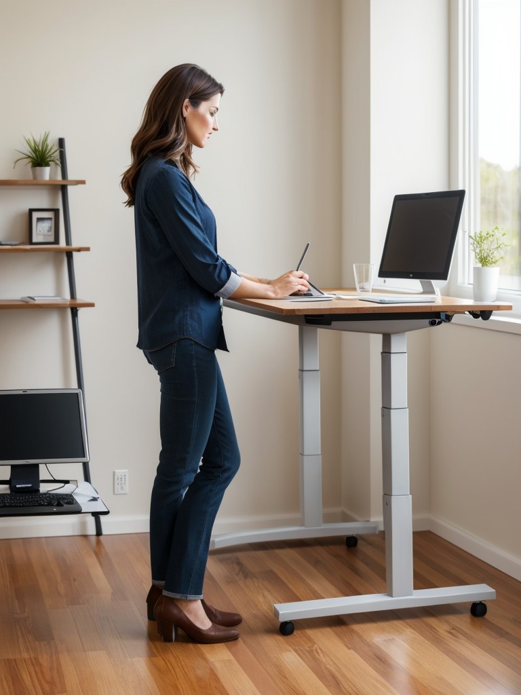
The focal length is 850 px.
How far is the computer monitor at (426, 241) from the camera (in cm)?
277.5
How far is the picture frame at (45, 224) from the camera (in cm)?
330.5
